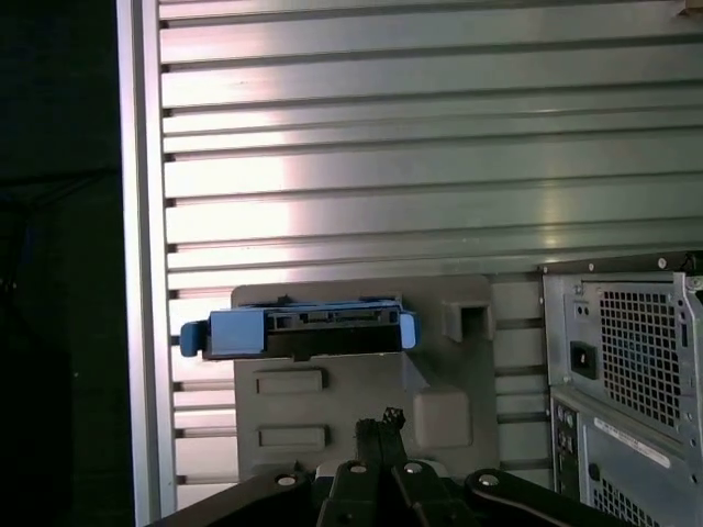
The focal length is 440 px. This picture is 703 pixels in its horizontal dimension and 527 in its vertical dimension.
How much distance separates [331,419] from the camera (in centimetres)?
35.7

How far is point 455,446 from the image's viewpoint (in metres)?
0.223

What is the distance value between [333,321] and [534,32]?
1.057ft

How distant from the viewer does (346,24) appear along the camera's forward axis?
1.229 feet

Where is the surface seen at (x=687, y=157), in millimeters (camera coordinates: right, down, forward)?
(288, -96, 367)

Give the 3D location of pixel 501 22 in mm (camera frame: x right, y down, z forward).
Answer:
(130, -213, 371)

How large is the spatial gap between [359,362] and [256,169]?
0.186 m

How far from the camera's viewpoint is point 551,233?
36.8 cm

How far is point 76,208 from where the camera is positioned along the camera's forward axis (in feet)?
3.897

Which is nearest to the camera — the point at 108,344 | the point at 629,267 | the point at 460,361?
the point at 629,267

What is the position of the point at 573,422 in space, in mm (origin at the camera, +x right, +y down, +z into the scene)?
(163, 111, 315)

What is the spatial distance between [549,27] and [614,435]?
32.7cm

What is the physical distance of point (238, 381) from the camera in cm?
36.2

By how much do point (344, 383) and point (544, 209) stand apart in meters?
0.224

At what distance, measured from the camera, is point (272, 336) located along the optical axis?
217mm

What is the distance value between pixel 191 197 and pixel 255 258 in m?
0.078

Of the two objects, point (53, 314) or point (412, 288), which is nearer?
point (412, 288)

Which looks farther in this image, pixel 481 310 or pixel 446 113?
pixel 446 113

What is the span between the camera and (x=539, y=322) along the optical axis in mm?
368

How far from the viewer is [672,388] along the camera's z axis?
8.92 inches

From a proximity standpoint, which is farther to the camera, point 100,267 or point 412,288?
point 100,267

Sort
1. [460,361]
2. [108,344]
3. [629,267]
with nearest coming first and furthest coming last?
[629,267], [460,361], [108,344]

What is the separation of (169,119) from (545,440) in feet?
1.390
